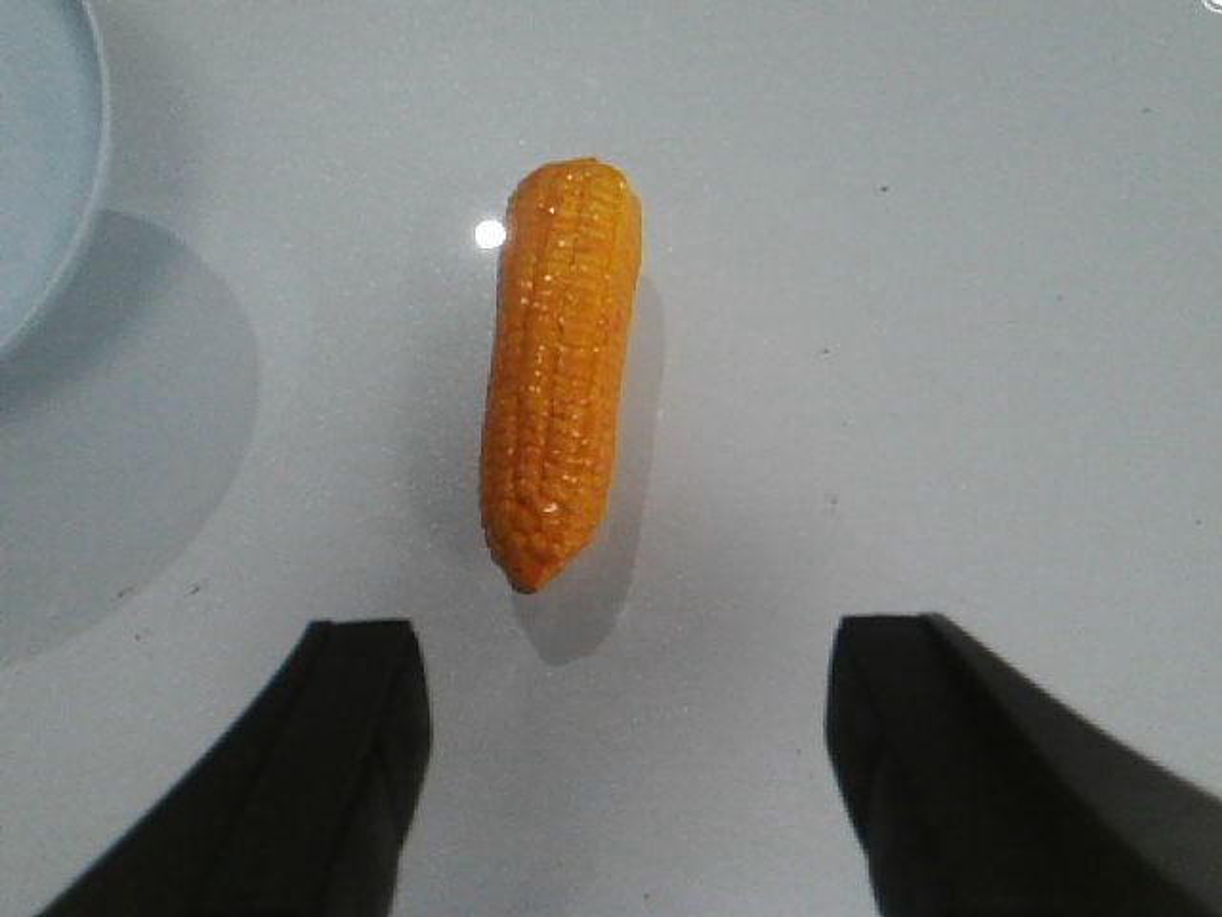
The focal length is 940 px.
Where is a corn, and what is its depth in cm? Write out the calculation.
Location: (569, 253)
Edges: (528, 590), (582, 160)
Apparent size = sqrt((582 - 528)**2 + (590 - 160)**2) = 433 px
Real size ~ 13.2 cm
Depth = focal length * real size / apparent size = 940 * 13.2 / 433 = 28.7 cm
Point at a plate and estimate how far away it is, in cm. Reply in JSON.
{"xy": [52, 65], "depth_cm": 31.2}
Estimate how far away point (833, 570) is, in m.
0.29
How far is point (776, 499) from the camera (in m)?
0.29
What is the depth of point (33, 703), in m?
0.28
